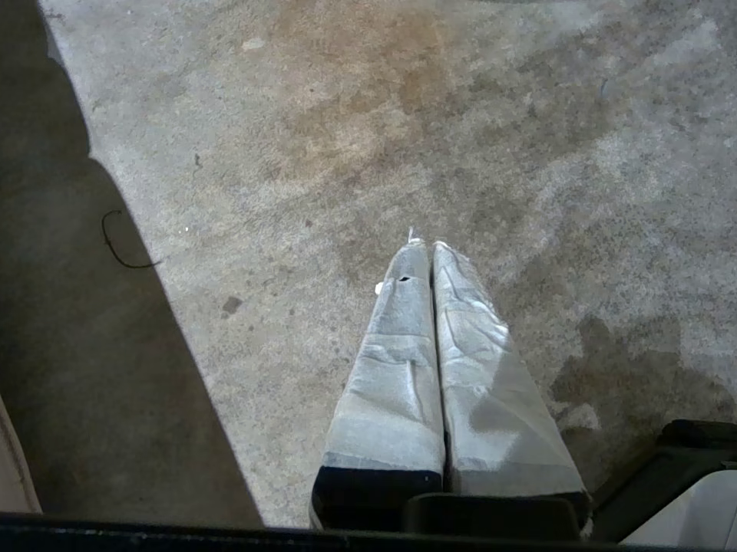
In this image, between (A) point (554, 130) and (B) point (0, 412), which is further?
(A) point (554, 130)

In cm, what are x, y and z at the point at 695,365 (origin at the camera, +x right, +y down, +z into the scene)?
(40.0, 10.9, 59.1)

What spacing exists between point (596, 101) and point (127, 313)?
2.170 feet

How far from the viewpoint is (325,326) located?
619 millimetres

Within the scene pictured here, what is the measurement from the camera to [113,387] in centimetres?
62.2

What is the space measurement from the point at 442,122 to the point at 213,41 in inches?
12.93

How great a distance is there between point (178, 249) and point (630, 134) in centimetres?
60.0

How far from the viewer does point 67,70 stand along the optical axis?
2.234ft

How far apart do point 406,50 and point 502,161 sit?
0.197 m

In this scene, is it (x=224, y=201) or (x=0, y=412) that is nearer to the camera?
(x=0, y=412)

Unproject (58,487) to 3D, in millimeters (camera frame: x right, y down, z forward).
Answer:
(-380, 260, 609)

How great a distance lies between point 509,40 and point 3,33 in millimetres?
688

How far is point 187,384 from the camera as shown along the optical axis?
2.027 feet

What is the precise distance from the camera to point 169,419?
0.613m

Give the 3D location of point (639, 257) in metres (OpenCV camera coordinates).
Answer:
(0.339, -0.023, 0.611)

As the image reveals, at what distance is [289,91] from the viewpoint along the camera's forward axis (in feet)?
2.168

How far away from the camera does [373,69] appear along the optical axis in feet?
2.161

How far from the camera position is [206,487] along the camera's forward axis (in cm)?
60.1

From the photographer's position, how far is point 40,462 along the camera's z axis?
613mm

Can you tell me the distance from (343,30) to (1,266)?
54.3 cm
